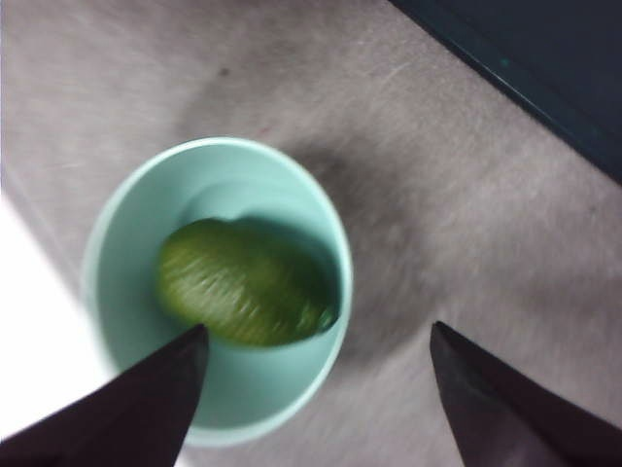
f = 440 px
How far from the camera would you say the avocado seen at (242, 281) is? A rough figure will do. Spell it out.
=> Eighteen centimetres.
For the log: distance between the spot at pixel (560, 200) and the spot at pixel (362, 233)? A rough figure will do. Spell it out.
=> Nine centimetres.
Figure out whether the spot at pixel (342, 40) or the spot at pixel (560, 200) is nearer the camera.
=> The spot at pixel (560, 200).
